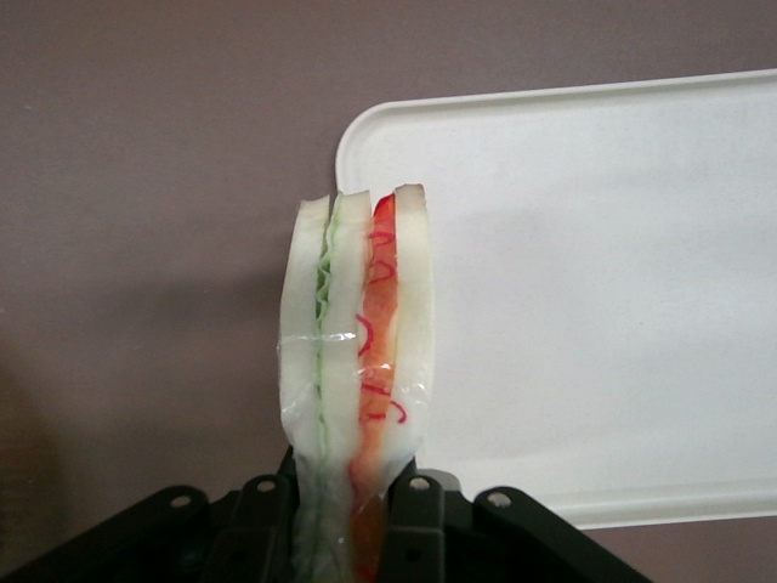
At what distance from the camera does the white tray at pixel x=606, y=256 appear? 0.280 m.
